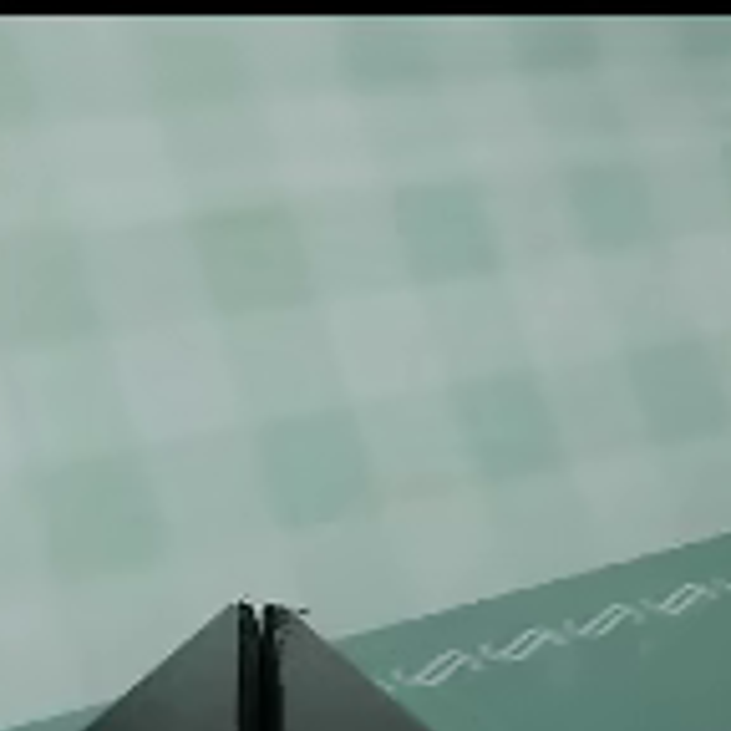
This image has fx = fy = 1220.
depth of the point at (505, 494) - 17.2 in
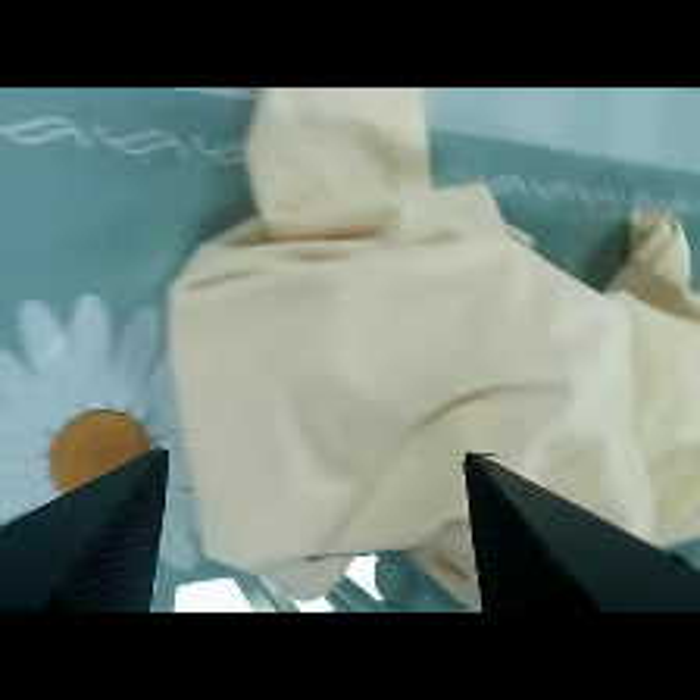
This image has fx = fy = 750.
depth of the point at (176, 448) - 11.5 in
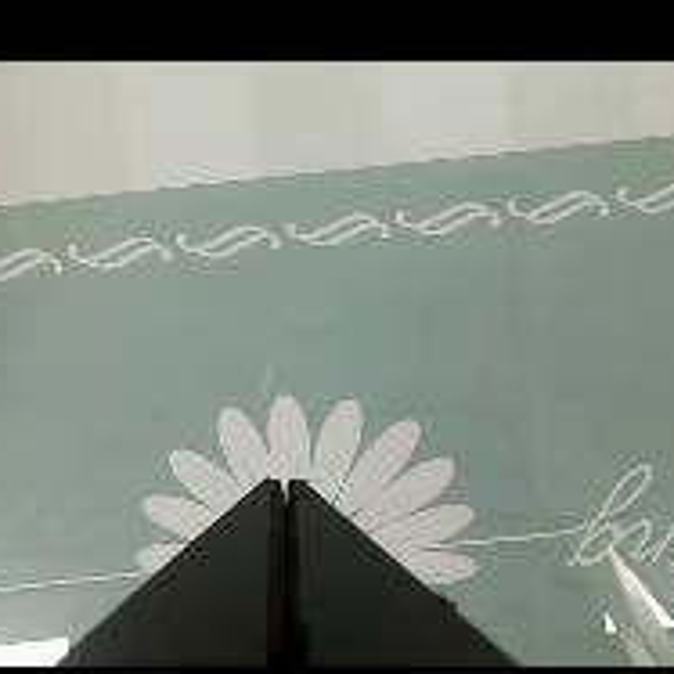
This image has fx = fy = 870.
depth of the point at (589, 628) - 12.6 in
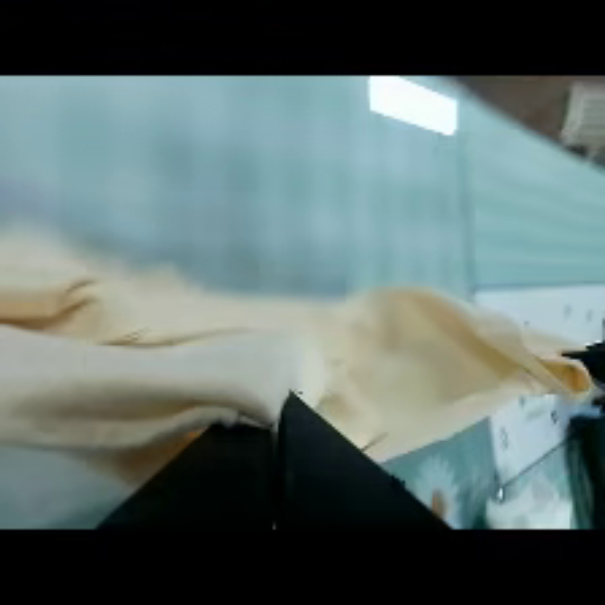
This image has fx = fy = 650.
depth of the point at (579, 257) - 43.9 in
